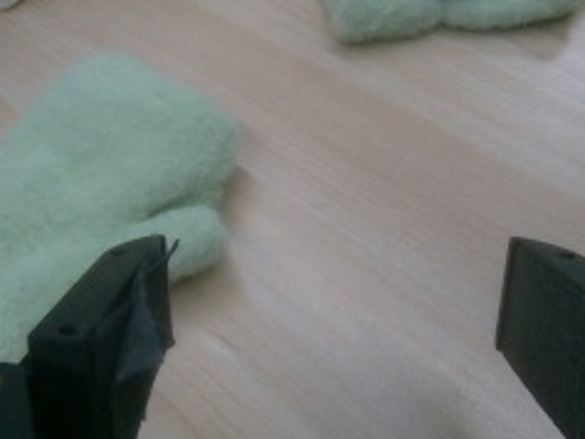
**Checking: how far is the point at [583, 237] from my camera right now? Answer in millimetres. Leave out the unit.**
146

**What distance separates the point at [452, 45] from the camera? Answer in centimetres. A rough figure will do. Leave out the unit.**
19

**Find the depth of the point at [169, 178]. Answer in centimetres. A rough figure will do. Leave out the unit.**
15

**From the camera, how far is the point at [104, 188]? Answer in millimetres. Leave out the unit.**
143

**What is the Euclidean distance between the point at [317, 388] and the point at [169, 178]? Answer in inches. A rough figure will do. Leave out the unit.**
3

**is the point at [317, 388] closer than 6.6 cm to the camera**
no

